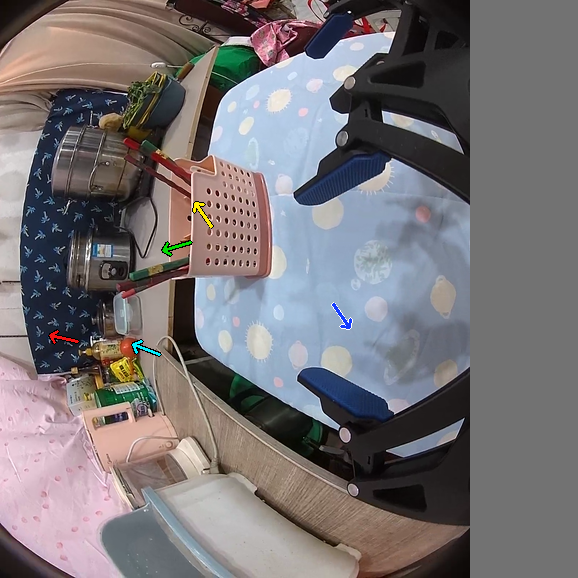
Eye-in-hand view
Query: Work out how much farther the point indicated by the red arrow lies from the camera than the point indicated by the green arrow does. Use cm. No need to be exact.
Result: Approximately 22 centimetres.
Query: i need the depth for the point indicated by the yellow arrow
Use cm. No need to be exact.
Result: Approximately 26 centimetres.
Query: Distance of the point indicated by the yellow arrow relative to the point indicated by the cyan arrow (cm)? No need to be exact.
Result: Approximately 68 centimetres.
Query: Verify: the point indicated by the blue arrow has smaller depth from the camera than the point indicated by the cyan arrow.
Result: Yes.
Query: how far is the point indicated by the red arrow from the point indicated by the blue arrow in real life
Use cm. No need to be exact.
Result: Approximately 120 centimetres.
